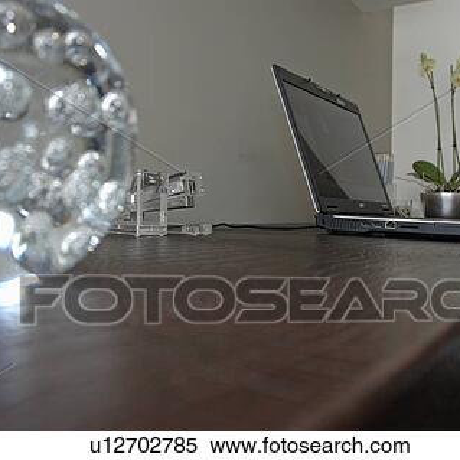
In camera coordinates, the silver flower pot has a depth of 161 cm.
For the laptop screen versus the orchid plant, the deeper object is the orchid plant.
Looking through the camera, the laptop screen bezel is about 99 cm away.
